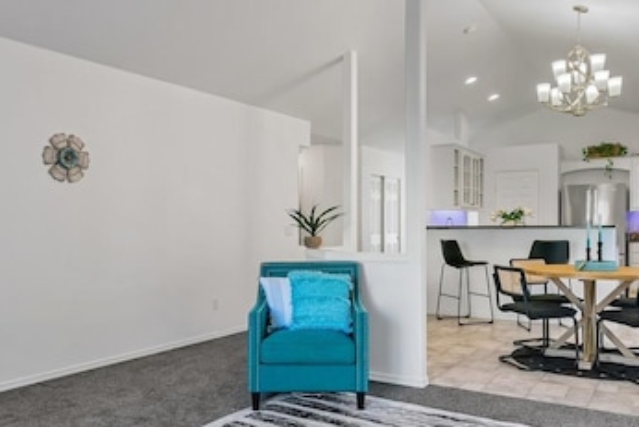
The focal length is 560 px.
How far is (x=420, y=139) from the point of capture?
4074mm

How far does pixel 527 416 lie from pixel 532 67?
5518 millimetres

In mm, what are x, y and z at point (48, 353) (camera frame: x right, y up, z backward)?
(-2117, -1098, -4323)

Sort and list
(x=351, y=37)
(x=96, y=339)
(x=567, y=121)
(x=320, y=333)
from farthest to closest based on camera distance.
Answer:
(x=567, y=121) > (x=351, y=37) > (x=96, y=339) > (x=320, y=333)

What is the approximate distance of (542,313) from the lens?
15.4 feet

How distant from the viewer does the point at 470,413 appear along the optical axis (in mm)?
3460

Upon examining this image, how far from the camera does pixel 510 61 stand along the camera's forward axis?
732 cm

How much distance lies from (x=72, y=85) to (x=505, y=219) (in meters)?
5.39

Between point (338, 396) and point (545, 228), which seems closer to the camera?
point (338, 396)

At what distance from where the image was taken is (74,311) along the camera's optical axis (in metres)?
4.51

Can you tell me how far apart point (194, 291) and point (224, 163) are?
4.60 ft

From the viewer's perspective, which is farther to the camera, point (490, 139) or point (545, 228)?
point (490, 139)

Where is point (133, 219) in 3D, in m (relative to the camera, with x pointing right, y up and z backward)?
(-1.68, -0.05, -5.02)

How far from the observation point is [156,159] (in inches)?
206

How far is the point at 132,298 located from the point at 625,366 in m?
4.23

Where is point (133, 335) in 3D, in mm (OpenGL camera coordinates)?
(-1674, -1099, -4992)

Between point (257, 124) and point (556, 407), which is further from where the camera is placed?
point (257, 124)

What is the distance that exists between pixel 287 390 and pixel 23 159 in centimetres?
264

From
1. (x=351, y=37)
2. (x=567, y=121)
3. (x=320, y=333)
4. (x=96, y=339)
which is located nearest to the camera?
(x=320, y=333)

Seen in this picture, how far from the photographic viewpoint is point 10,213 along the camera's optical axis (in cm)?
409

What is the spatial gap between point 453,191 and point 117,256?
5.66 m

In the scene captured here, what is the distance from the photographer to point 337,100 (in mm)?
6871

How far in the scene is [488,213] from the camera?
32.9ft
